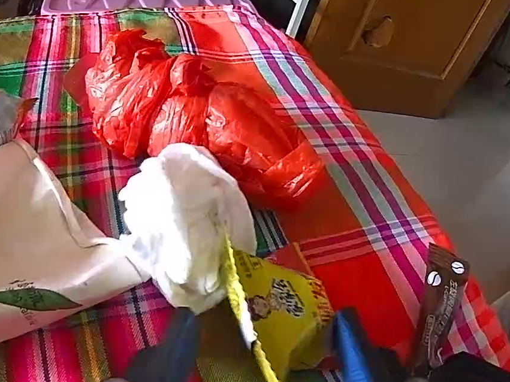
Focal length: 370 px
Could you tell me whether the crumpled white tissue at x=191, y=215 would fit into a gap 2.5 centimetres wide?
Nope
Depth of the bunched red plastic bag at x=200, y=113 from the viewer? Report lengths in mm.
139
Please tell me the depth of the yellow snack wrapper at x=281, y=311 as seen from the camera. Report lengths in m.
0.11
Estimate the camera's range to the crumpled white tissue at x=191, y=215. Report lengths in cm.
11
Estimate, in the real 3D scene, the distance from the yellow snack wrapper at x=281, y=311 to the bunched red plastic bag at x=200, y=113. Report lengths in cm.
8
